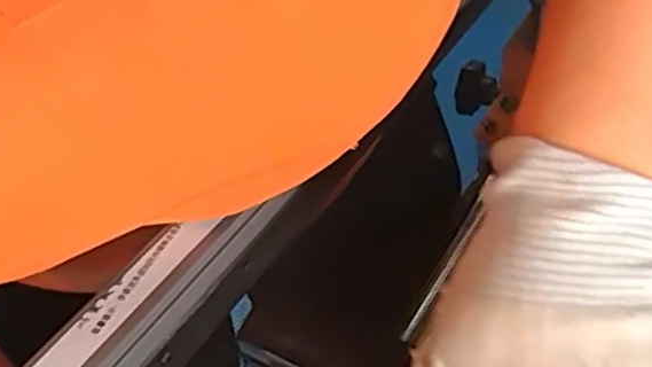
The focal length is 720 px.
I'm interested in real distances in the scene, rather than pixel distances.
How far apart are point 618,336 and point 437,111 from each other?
15.84 inches

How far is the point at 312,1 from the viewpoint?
19.1 centimetres

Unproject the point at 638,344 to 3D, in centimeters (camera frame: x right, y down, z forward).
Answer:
(9.6, 4.9, 20.7)

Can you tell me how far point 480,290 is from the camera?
0.227m

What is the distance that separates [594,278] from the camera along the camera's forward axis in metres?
0.216

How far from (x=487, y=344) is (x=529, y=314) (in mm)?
16

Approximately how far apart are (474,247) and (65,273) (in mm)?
302

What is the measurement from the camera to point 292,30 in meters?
0.196

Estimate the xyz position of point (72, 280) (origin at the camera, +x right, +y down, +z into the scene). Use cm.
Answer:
(-15.1, 6.0, 46.2)

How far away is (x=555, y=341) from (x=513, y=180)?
0.181ft

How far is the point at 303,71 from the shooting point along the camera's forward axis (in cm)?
20.9

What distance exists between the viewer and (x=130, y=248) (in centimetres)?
45.2

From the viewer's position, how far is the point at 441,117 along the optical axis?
0.606m

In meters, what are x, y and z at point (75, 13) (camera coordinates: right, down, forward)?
(-0.059, -0.041, 0.184)

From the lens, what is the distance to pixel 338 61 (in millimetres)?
212

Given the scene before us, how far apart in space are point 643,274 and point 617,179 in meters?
0.032

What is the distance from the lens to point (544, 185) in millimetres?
226
